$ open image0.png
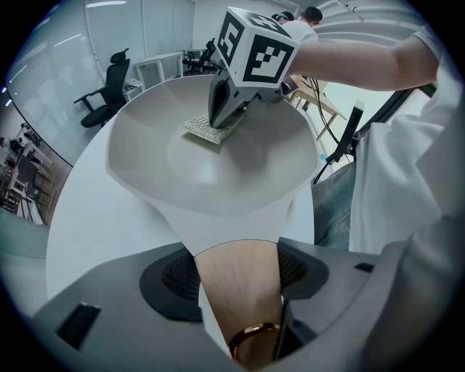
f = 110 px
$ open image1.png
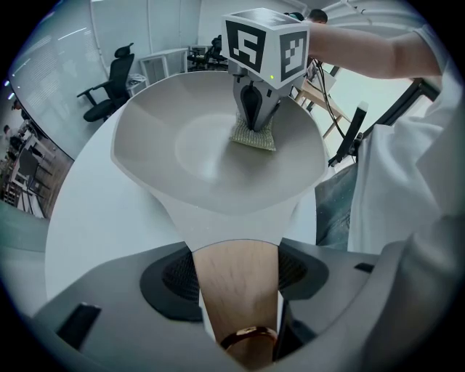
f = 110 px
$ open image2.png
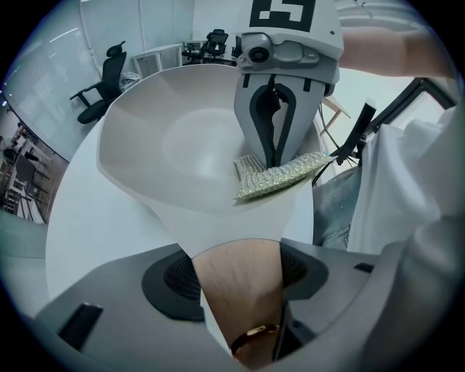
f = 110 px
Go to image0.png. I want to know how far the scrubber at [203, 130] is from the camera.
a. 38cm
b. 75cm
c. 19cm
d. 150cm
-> c
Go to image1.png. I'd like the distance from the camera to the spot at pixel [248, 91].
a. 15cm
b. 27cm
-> a
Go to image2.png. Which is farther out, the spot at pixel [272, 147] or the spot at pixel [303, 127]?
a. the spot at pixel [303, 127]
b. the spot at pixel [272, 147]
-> b
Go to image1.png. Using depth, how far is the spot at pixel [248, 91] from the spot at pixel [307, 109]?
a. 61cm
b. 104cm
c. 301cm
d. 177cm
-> c
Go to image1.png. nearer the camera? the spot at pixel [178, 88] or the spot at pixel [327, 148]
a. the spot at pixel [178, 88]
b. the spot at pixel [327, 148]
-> a
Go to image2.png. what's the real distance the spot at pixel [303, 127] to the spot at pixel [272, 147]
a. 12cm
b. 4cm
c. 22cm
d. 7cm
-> b
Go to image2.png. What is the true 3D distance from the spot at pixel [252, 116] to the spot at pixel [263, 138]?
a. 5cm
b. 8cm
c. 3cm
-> c
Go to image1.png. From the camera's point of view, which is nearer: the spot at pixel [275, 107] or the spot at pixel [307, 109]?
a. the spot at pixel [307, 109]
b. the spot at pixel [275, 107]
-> b
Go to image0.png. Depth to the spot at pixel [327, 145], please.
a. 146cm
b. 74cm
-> a
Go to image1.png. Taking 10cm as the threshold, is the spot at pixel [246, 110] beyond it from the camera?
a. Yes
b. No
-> a
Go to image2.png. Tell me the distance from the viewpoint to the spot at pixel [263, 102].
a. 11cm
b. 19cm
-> a
